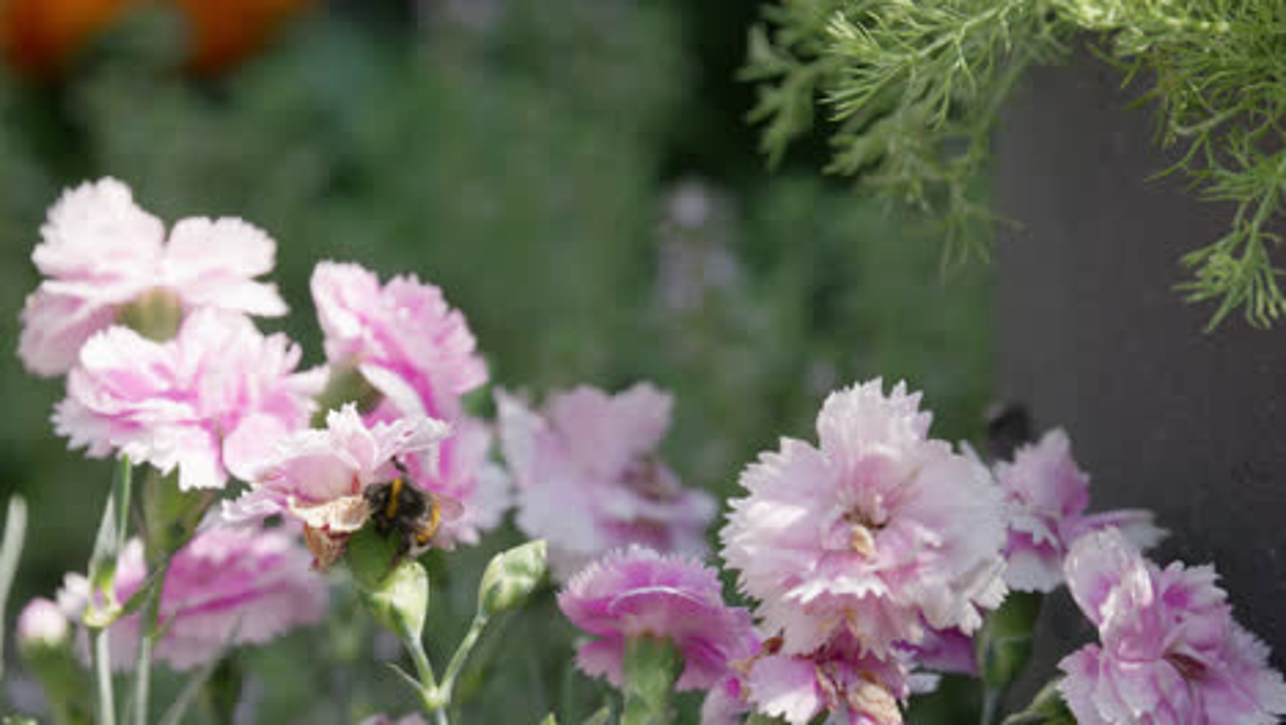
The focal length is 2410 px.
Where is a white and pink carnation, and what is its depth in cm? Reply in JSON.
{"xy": [416, 380], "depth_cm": 40.6}
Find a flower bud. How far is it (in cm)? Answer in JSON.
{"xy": [388, 583], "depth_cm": 36.6}
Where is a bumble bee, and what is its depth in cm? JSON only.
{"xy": [408, 512], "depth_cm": 36.5}
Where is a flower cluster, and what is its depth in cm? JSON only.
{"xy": [251, 405], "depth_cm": 38.4}
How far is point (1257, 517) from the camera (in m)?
0.382
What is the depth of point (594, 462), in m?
0.460
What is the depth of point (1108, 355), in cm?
43.0
